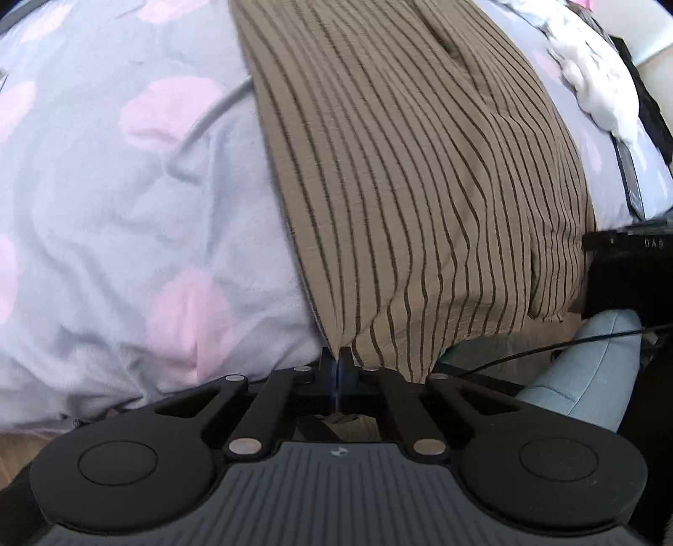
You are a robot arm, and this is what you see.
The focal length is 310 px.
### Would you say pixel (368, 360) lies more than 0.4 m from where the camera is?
No

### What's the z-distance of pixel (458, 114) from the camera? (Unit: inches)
Pixel (458, 114) has a depth from the camera of 8.1 in.

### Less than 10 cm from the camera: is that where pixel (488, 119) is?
No

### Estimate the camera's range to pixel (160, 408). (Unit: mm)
The distance from the camera to pixel (160, 408) is 69 mm.

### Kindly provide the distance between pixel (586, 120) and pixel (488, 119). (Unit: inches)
As the crow flies, pixel (586, 120) to pixel (488, 119) is 12.9 in.

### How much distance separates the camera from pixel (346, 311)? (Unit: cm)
The camera sees pixel (346, 311) at a depth of 17.8 cm.

